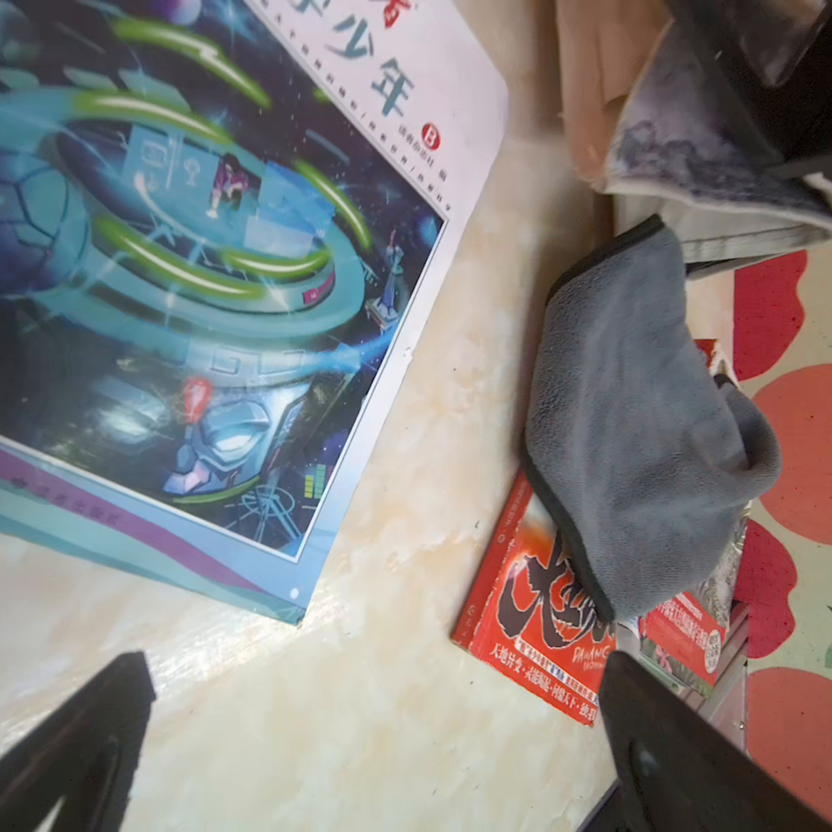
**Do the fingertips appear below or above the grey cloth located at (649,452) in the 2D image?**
Below

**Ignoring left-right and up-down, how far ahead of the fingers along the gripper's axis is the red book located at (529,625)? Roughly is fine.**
12 centimetres

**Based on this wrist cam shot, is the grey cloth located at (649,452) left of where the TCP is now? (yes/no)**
No

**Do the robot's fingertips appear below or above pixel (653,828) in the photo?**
Above

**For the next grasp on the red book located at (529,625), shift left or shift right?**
Right

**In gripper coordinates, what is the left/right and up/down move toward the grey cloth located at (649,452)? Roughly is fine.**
19 centimetres to the right, 8 centimetres down

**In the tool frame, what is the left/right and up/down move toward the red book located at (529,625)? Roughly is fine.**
9 centimetres to the right, 14 centimetres down

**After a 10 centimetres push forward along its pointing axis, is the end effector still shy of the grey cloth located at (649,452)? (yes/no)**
Yes

